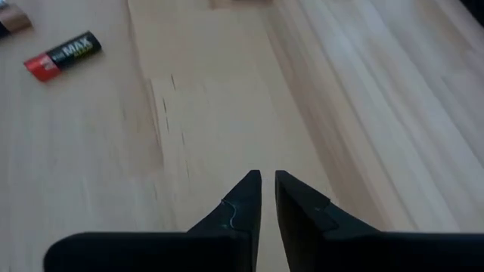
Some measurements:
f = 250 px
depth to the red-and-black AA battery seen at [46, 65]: 17 centimetres
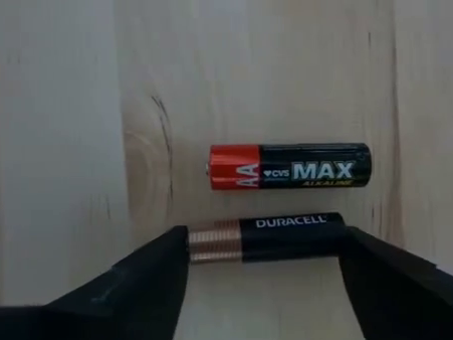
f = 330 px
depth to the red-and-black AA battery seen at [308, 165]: 10 centimetres
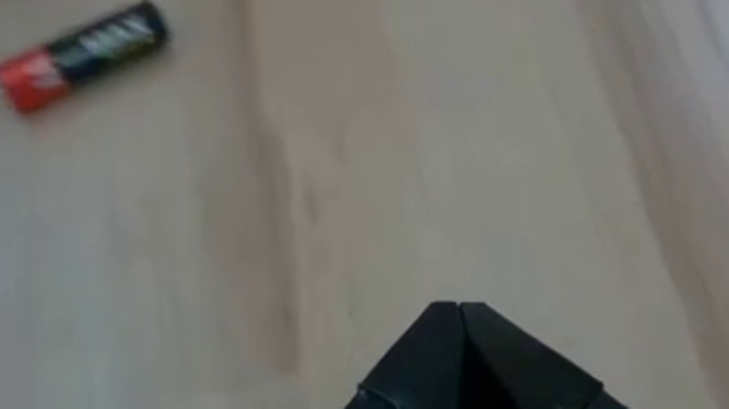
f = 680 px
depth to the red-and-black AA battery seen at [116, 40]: 20 centimetres
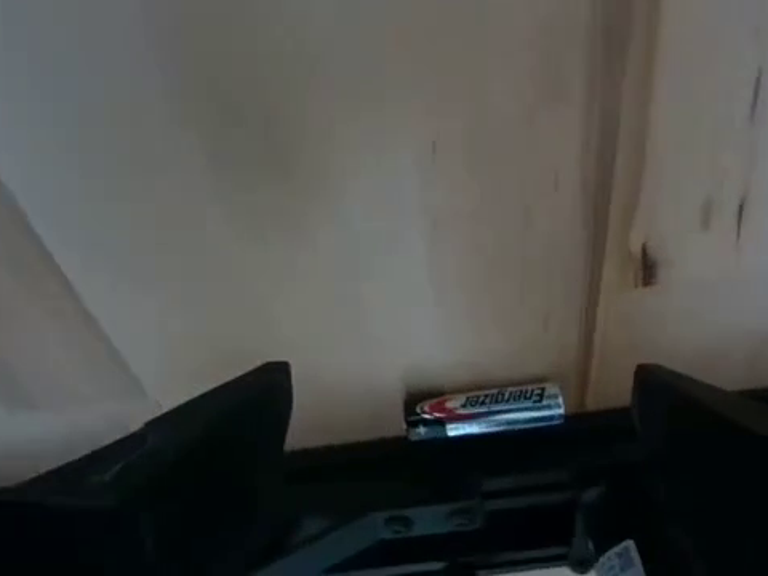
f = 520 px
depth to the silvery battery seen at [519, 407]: 16 centimetres
